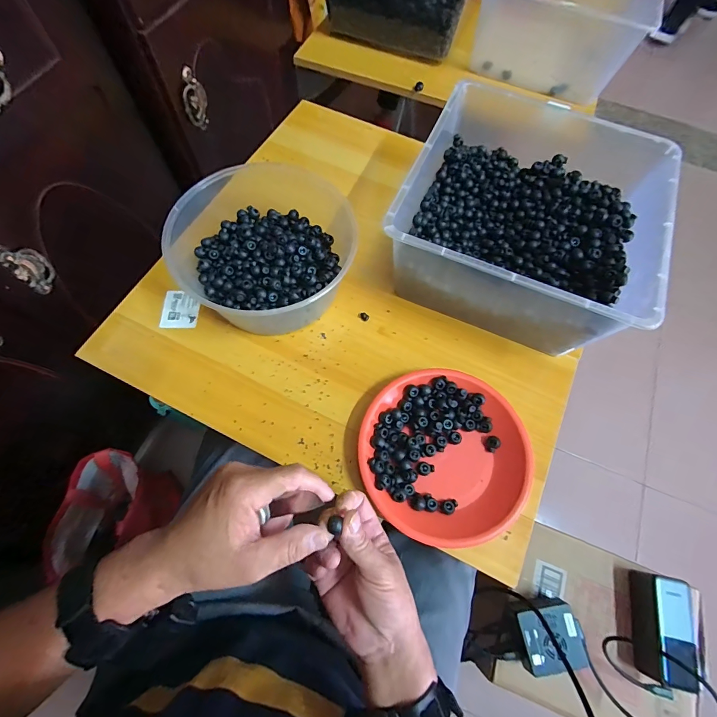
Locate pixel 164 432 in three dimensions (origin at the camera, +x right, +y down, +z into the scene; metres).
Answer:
(-0.492, 0.188, 0.937)

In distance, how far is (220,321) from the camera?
1.669ft

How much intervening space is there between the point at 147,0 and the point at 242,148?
256mm

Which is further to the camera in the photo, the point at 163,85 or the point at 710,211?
the point at 710,211

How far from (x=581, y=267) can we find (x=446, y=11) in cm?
53.5

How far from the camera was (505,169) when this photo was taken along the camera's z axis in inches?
21.10

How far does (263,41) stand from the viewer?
25.36 inches

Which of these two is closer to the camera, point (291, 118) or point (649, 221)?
point (649, 221)

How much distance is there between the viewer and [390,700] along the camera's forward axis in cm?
30.0

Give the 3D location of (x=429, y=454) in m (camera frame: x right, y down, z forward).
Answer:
(0.084, 0.114, 0.436)

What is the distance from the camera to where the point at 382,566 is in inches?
12.34

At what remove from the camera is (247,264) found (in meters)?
0.48

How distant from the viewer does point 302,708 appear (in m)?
0.30

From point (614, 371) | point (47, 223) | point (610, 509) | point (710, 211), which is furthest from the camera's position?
point (710, 211)

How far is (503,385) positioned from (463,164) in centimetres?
32.2

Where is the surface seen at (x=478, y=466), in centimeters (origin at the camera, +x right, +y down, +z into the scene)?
(14.4, 12.9, 44.0)

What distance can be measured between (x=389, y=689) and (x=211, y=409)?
1.086ft

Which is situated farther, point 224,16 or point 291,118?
point 291,118

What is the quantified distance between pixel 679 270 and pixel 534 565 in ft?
4.92

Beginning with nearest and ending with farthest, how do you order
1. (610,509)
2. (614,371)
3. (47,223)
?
(47,223) < (610,509) < (614,371)

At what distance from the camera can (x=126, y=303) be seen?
1.666ft

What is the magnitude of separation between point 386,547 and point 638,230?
0.48 metres

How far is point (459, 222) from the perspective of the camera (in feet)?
1.76
